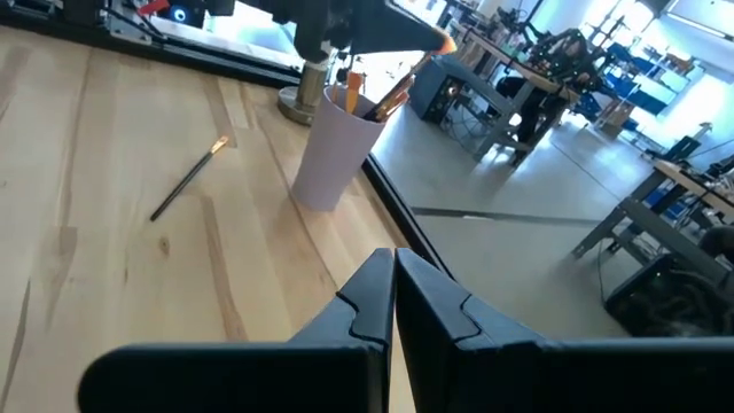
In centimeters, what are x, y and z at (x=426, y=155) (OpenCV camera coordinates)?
(49.2, -37.9, 300.8)

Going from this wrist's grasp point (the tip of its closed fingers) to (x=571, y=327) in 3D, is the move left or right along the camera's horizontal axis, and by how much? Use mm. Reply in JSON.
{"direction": "right", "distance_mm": 1114}

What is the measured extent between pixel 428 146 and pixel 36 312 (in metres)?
3.09

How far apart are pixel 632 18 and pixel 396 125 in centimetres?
357.3

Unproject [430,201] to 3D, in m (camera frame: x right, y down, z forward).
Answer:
(0.430, -0.008, 2.444)

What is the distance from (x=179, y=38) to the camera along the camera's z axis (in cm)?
60.1

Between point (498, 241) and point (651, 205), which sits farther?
point (651, 205)

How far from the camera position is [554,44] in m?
3.26

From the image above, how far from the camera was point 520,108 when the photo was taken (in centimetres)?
319.4

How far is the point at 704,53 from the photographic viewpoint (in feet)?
14.63

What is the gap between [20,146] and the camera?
1.087ft

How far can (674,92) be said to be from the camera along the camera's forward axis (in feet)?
15.25

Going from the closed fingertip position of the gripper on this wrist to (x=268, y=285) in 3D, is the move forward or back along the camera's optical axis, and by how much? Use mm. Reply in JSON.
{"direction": "forward", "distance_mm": 224}

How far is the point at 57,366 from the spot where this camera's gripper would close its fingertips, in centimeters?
23.9

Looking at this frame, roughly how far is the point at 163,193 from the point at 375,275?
1.123 ft

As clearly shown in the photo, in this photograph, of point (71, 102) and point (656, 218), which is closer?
point (71, 102)

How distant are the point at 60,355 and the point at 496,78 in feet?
12.54

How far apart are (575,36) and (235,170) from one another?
368.1 cm

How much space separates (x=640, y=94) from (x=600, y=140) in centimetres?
73.0

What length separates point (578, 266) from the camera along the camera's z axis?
261.4cm

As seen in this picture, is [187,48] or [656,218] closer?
[187,48]

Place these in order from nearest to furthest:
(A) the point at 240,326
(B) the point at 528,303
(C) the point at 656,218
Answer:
1. (A) the point at 240,326
2. (B) the point at 528,303
3. (C) the point at 656,218

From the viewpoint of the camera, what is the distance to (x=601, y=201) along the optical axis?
12.958 feet

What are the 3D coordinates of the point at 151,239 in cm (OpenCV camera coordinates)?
(-18.3, 3.2, 31.8)

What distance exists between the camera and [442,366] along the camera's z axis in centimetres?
6.3

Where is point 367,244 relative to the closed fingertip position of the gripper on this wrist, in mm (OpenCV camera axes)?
(-7, 31, 328)

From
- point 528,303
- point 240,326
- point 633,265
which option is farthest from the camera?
point 633,265
